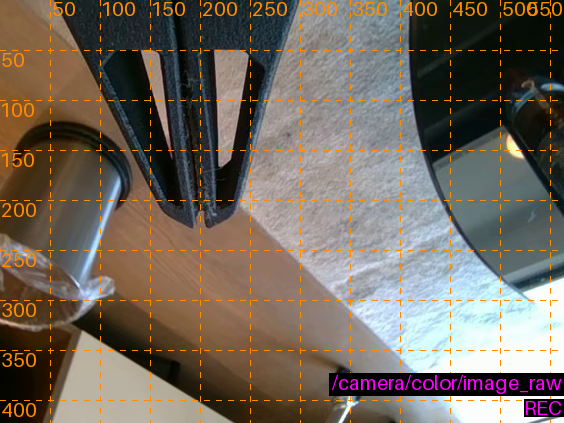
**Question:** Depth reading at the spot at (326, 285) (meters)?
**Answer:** Approx. 1.26m

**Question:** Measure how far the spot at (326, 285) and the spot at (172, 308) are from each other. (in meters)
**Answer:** Approx. 0.40m

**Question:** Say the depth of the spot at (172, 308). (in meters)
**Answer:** Approx. 1.33m

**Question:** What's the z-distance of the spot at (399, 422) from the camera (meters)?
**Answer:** Approx. 1.76m

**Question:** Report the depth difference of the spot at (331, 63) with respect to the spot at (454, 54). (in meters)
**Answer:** Approx. 0.48m

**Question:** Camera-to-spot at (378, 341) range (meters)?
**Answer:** Approx. 1.44m

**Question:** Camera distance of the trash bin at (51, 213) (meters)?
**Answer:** Approx. 0.79m

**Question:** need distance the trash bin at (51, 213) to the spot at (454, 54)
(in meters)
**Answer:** Approx. 0.65m

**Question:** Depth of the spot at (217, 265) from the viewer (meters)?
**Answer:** Approx. 1.22m

